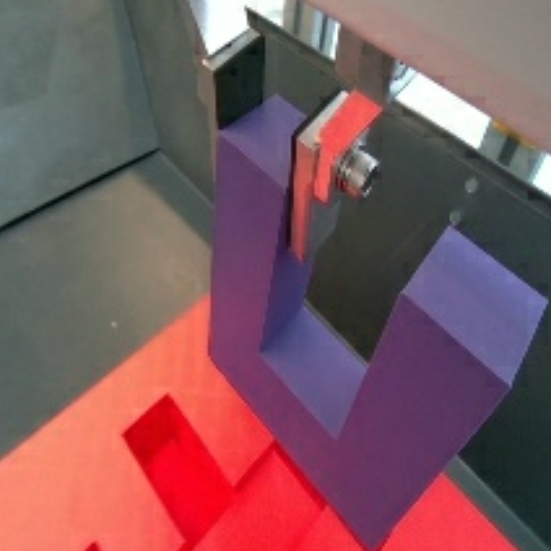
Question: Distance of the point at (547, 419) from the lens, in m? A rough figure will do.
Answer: Roughly 0.28 m.

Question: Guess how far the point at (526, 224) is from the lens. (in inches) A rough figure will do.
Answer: It's roughly 10 in from the lens.

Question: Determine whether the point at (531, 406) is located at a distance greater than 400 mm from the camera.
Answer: Nope

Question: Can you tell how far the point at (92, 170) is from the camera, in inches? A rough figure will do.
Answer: 17 in.

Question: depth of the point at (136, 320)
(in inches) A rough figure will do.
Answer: It's roughly 14 in from the lens.

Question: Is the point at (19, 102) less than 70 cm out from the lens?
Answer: Yep

